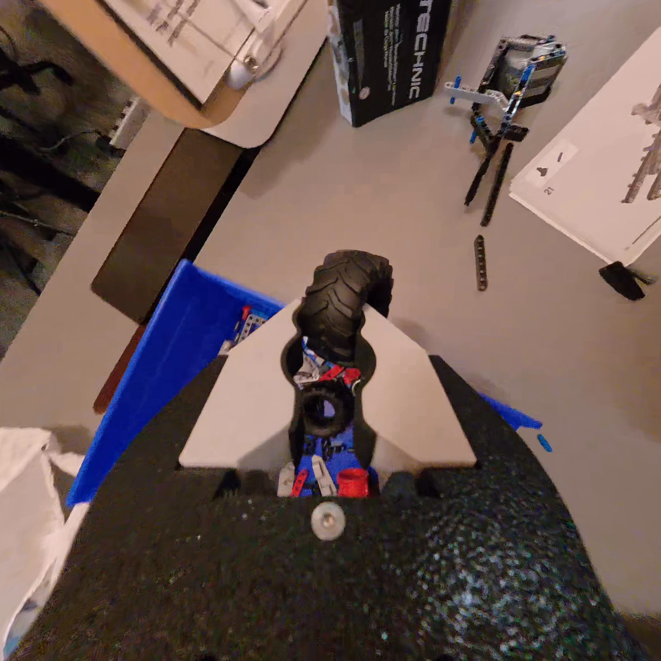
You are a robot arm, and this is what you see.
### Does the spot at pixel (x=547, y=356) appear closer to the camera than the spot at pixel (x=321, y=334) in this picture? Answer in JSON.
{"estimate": false}

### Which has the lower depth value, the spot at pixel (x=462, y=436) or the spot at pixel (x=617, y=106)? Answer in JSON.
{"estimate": "spot at pixel (x=462, y=436)"}

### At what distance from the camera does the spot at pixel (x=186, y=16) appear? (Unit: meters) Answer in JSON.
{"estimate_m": 0.200}

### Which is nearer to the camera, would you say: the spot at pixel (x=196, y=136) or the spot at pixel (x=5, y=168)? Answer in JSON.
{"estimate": "spot at pixel (x=196, y=136)"}

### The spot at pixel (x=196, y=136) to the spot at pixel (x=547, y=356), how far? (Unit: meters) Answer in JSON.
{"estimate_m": 0.471}

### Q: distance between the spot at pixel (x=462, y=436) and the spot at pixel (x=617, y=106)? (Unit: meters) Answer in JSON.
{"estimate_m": 0.384}

